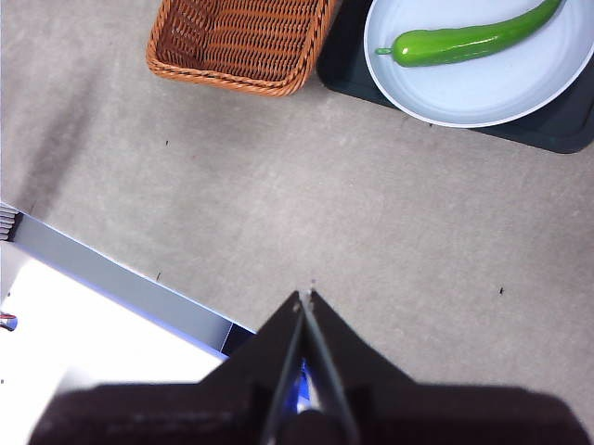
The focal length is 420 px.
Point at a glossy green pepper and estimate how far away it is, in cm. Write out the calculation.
Location: (472, 39)
Edges: (468, 26), (475, 57)
Size in pixels = √((475 - 468)² + (57 - 26)²) = 32 px
Actual size ≈ 2.8 cm
Distance from the camera = focal length · actual size / size in pixels = 420 · 2.8 / 32 = 36.8 cm
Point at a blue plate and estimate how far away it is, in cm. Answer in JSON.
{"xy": [483, 88], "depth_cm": 38.5}
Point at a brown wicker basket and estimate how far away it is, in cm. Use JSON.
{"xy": [242, 43], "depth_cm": 46.6}
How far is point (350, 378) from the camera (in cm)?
8.0
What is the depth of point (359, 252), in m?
0.40
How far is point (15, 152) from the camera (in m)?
0.57
